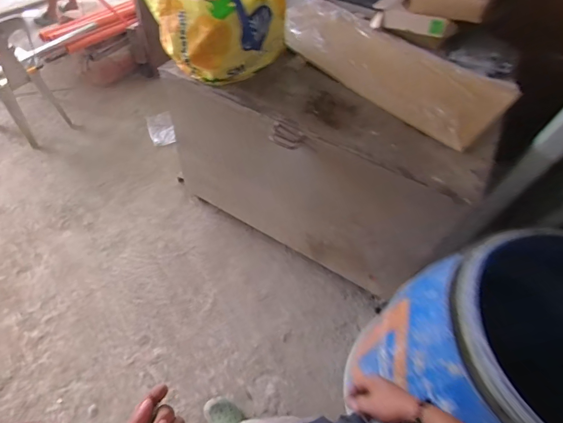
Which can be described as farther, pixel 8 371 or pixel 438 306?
pixel 8 371

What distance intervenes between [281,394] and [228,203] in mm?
894

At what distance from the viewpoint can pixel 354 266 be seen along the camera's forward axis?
1.518 m

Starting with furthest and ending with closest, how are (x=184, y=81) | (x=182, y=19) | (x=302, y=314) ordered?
(x=302, y=314)
(x=184, y=81)
(x=182, y=19)

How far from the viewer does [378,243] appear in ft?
4.469

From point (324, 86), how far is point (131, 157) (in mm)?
1296

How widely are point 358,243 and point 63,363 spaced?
1.325 metres

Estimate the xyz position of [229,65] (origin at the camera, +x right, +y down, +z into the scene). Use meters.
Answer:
(-0.188, -0.527, 1.186)

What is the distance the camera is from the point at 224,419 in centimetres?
126.7

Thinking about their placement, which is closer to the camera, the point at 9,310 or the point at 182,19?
the point at 182,19

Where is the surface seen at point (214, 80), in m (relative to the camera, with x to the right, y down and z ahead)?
(-0.244, -0.473, 1.194)

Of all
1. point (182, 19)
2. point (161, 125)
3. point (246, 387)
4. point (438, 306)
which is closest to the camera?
point (438, 306)

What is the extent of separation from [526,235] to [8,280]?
2016mm

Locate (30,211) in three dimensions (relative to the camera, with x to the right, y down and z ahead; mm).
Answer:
(-1384, -2, 1754)

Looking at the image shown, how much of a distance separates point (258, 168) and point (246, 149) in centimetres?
10.1

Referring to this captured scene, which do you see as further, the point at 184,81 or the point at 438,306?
the point at 184,81

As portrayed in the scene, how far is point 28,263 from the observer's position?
5.275ft

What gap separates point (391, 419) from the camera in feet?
1.883

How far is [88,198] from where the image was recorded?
1864 mm

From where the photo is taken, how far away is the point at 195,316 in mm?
1538

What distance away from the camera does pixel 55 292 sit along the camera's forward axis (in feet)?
5.100

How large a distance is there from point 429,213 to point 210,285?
1022 mm

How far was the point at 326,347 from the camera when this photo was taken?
154.0cm
